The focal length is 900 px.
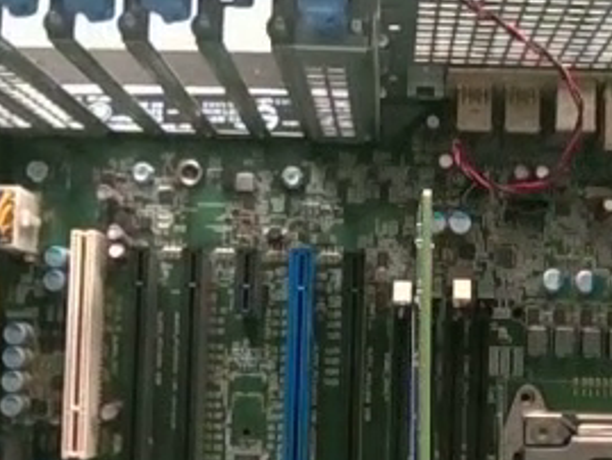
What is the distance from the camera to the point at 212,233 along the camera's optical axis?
35.5 centimetres

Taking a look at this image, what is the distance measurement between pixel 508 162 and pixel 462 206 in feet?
0.080

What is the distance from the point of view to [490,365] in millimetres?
336

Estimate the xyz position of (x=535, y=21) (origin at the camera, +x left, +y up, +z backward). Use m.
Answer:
(-0.070, 0.063, -0.274)

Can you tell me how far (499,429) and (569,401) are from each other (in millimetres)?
29

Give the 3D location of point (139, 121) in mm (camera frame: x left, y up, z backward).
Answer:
(61, 39, -343)

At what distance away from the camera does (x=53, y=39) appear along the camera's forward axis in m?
0.258

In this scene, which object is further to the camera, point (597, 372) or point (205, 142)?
point (205, 142)

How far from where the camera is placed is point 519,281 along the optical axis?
1.117 feet

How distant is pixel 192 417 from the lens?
336 mm

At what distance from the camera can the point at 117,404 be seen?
0.342 m

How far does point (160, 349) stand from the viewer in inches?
13.72

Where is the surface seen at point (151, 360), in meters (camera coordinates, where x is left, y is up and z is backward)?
(0.059, -0.050, -0.345)

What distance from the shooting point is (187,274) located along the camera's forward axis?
0.344 meters

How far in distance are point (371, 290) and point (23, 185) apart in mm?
143

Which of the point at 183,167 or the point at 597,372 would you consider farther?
the point at 183,167

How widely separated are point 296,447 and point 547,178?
13.9 centimetres

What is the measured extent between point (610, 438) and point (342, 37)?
182mm

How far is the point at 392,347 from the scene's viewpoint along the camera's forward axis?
1.119 feet

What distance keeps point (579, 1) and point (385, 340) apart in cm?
14.5
